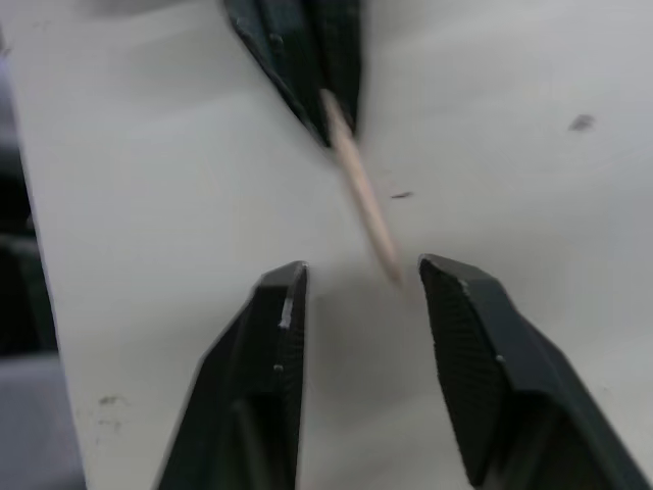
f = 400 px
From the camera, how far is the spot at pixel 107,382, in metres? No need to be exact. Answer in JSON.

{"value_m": 0.10}

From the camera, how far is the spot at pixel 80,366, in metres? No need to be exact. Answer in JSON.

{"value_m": 0.10}

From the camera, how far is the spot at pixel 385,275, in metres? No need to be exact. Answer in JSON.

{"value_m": 0.10}

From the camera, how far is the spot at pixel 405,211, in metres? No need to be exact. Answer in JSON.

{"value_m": 0.11}

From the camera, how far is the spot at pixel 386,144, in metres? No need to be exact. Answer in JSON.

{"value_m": 0.11}

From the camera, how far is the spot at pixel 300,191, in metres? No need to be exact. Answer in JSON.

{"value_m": 0.11}

